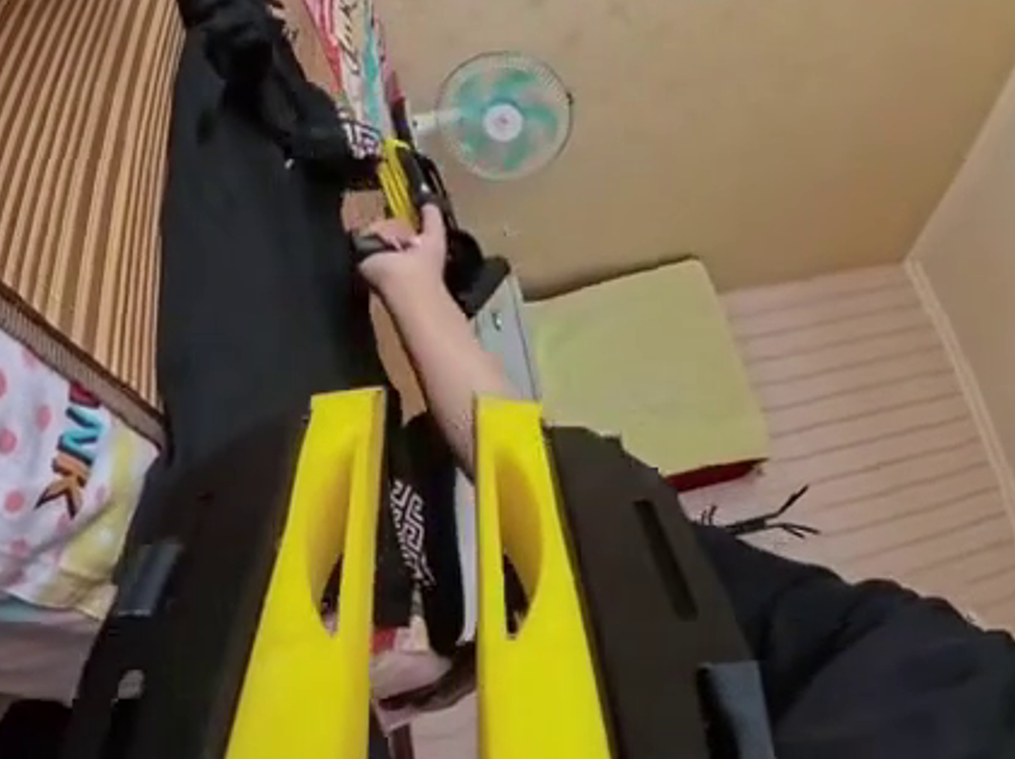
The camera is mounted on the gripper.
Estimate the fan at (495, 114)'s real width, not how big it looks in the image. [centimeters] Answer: Probably around 34.8 centimeters.
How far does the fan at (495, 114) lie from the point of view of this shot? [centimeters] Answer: The fan at (495, 114) sits about 170.2 centimeters away.
